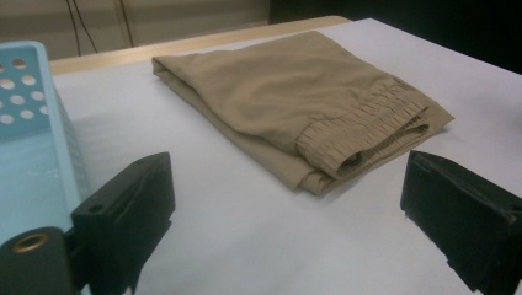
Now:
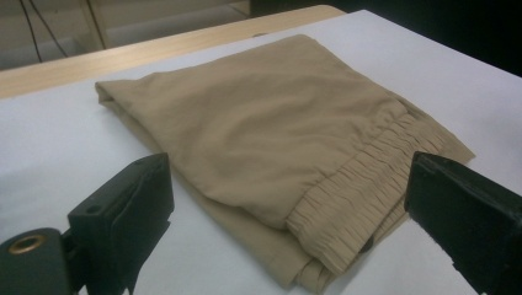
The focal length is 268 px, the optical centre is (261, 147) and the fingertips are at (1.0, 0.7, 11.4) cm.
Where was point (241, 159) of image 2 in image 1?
[263, 106]
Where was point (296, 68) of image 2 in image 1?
[307, 53]
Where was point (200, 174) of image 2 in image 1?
[232, 116]
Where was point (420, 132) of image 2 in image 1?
[407, 97]
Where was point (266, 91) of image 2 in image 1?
[283, 67]
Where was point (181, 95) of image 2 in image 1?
[218, 64]
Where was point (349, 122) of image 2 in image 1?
[348, 90]
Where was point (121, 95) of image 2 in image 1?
[172, 63]
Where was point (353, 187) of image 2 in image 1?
[349, 127]
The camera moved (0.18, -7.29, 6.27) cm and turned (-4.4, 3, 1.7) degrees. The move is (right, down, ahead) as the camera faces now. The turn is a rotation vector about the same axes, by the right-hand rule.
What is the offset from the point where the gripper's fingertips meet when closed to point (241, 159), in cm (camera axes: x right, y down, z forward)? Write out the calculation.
In image 1: (263, 106)
Lens distortion: small
With the camera's turn undone = (263, 106) rotated by (4.4, -3, -1.7) degrees = (247, 85)
Shift in y = 85 - 159 = -74 px
Pixels from centre = 85 - 147 = -62 px
Depth = (focal length × move down - pixels from centre × move ahead) / shift = (268 × (-7.29) - (-62) × 6.27) / (-74) = (-1953.72 - (-388.74)) / (-74) = -1564.98 / (-74) = 21.1 cm
Right of the camera = (x - centre x) × depth / focal length = (241 - 261) × 21.1 / 268 = -1.6 cm
Down from the camera = (y - centre y) × depth / focal length = (159 - 147) × 21.1 / 268 = 0.9 cm
Offset = (right, down, depth) - fingertips = (-1.6, 0.9, 21.1) - (1.0, 0.7, 11.4) = (-2.6, 0.2, 9.7) cm
Between the fingers? no
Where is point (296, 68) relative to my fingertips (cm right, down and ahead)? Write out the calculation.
In image 1: (307, 53)
Lens distortion: small
With the camera's turn undone = (307, 53) rotated by (4.4, -3, -1.7) degrees = (291, 29)
Shift in y = 29 - 68 = -39 px
Pixels from centre = 29 - 147 = -118 px
Depth = (focal length × move down - pixels from centre × move ahead) / shift = (268 × (-7.29) - (-118) × 6.27) / (-39) = (-1953.72 - (-739.86)) / (-39) = -1213.86 / (-39) = 31.1 cm
Right of the camera = (x - centre x) × depth / focal length = (296 - 261) × 31.1 / 268 = 4.1 cm
Down from the camera = (y - centre y) × depth / focal length = (68 - 147) × 31.1 / 268 = -9.2 cm
Offset = (right, down, depth) - fingertips = (4.1, -9.2, 31.1) - (1.0, 0.7, 11.4) = (3.1, -9.9, 19.7) cm
Between the fingers? no
